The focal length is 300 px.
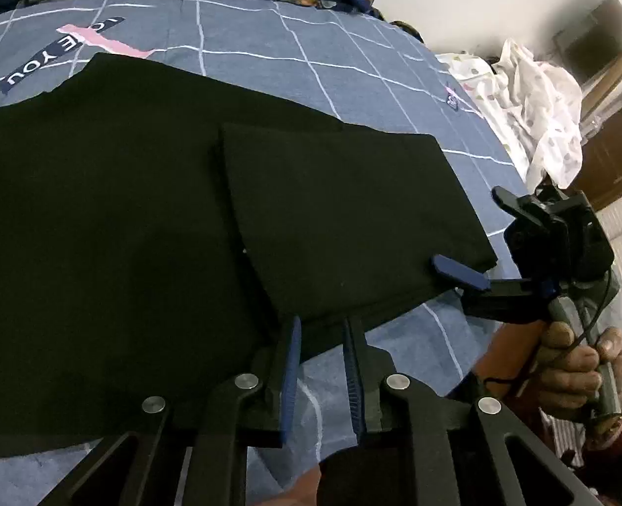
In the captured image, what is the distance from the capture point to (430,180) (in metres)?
0.275

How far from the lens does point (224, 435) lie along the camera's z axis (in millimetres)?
57

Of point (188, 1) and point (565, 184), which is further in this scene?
point (565, 184)

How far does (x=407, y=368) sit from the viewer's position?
19.0 cm

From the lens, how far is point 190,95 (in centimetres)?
17.9

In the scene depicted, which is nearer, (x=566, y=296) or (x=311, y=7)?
(x=566, y=296)

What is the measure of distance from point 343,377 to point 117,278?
13.3 cm

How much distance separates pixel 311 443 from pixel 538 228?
19.4cm

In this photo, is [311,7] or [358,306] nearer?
[358,306]

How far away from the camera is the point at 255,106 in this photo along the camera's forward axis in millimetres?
205

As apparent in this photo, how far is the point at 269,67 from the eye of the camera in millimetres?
259

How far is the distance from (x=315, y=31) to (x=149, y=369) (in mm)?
434

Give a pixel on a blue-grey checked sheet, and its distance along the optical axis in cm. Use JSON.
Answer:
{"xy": [268, 38], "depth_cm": 28.1}

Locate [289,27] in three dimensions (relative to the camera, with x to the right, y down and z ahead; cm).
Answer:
(-3.0, -29.4, 31.5)

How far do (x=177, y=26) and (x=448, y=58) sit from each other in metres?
0.907

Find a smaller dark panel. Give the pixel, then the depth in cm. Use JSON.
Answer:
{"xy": [343, 216], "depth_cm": 20.6}

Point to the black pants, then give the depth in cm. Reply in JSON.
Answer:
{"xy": [120, 225], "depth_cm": 12.9}

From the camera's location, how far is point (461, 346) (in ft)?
0.731

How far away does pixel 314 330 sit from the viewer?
0.551 ft

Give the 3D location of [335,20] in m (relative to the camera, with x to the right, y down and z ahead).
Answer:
(0.038, -0.386, 0.394)
